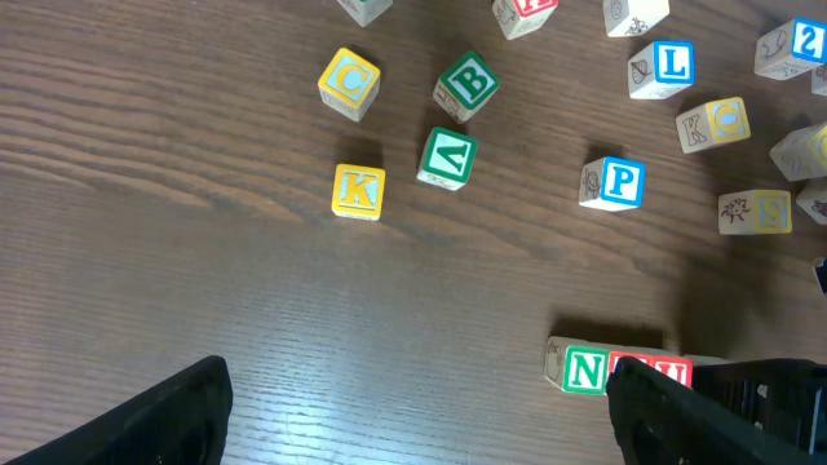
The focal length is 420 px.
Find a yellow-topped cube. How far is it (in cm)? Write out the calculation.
Position in the image: (359, 180)
Opposite edges: (333, 189), (383, 195)
Size in the image = √((383 − 333)² + (195 − 189)²) = 50 px
Real size ≈ 3.1 cm
Distance from the camera = focal length × real size ÷ size in the image = 420 × 3.1 ÷ 50 = 26.0 cm
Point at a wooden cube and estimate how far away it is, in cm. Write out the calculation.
Position in the image: (713, 124)
Opposite edges: (707, 104), (717, 145)
Size in the image = √((717 − 707)² + (145 − 104)²) = 42 px
Real size ≈ 3.0 cm
Distance from the camera = focal length × real size ÷ size in the image = 420 × 3.0 ÷ 42 = 30.0 cm
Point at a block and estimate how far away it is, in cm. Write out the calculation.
Position in the image: (349, 82)
Opposite edges: (327, 69), (372, 99)
Size in the image = √((372 − 327)² + (99 − 69)²) = 54 px
Real size ≈ 3.3 cm
Distance from the camera = focal length × real size ÷ size in the image = 420 × 3.3 ÷ 54 = 25.7 cm
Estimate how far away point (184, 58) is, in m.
0.28
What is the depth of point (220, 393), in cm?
9.1
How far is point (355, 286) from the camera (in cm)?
28.5
